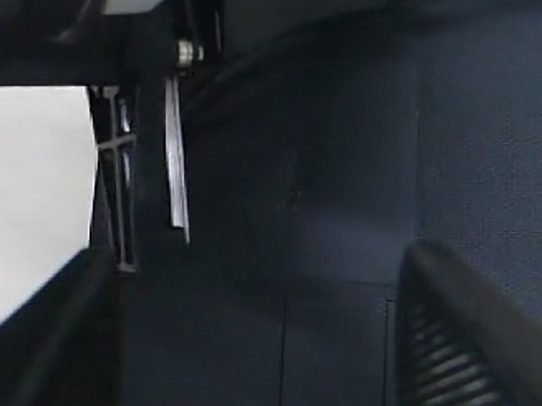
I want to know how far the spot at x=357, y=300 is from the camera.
roughly 29.9 centimeters
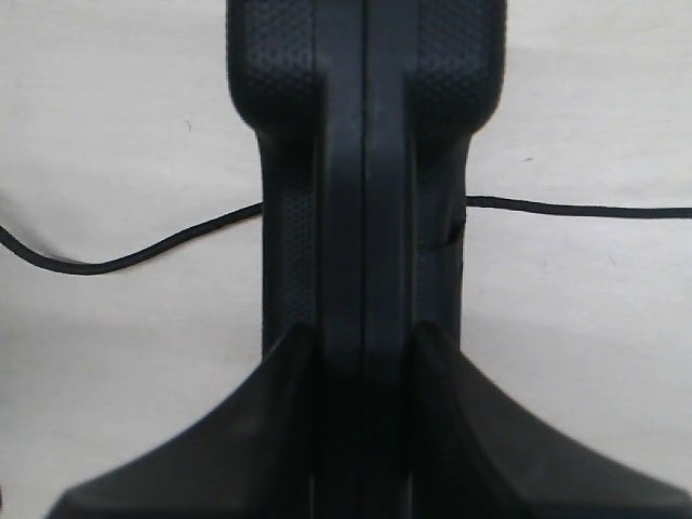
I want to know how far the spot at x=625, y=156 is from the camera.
roughly 30.6 centimeters
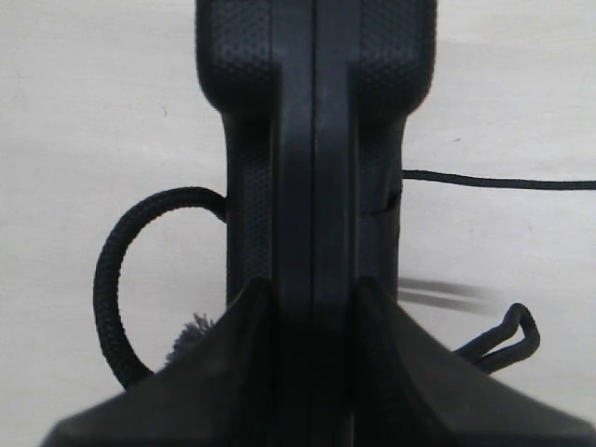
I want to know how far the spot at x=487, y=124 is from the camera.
roughly 30.9 centimeters
